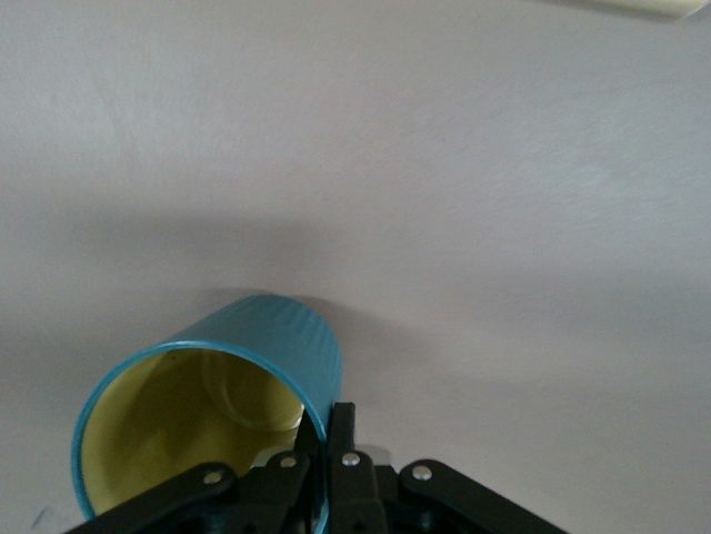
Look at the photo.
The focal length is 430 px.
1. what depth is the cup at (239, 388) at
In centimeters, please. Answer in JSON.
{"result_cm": 21.5}
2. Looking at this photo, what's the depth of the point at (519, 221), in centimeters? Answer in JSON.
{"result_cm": 22.5}
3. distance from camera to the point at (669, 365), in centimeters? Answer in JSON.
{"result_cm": 23.3}
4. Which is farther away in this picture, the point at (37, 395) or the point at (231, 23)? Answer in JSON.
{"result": "point at (37, 395)"}
